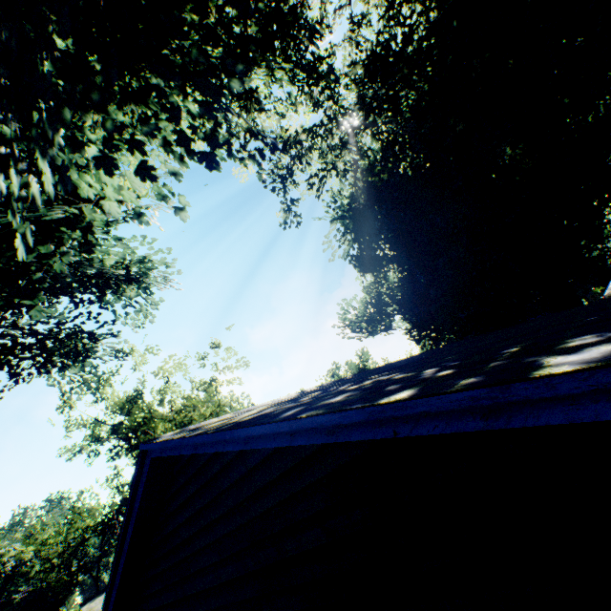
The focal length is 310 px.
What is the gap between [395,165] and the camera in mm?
17469

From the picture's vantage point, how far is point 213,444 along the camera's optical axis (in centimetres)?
312

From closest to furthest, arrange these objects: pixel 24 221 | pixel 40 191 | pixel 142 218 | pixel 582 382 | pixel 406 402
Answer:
pixel 582 382 < pixel 406 402 < pixel 40 191 < pixel 24 221 < pixel 142 218

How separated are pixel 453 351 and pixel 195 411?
25940mm

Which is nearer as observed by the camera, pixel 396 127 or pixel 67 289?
pixel 396 127

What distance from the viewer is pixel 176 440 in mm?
3527

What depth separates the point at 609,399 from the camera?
3.73ft

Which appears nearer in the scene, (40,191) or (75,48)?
(40,191)

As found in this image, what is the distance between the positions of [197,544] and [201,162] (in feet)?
19.2

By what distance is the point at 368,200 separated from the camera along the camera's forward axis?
16.2 m

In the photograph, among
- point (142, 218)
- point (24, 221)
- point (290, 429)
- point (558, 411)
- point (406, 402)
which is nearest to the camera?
point (558, 411)

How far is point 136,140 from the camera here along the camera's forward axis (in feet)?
15.4

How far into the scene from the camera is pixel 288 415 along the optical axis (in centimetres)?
241

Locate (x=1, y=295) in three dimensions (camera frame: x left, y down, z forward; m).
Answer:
(11.76, -0.39, 11.82)

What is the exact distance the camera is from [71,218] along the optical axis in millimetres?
13875

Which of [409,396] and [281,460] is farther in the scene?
[281,460]

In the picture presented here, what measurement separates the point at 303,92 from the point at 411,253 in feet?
34.2

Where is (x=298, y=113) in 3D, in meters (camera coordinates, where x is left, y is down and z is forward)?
(0.30, -8.04, 12.77)

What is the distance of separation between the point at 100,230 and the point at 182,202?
11811 millimetres

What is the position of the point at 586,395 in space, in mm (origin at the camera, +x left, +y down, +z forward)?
(-1086, 348, 1180)

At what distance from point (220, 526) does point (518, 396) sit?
4301mm

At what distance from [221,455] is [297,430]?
2258 millimetres

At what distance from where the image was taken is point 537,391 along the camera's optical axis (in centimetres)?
121
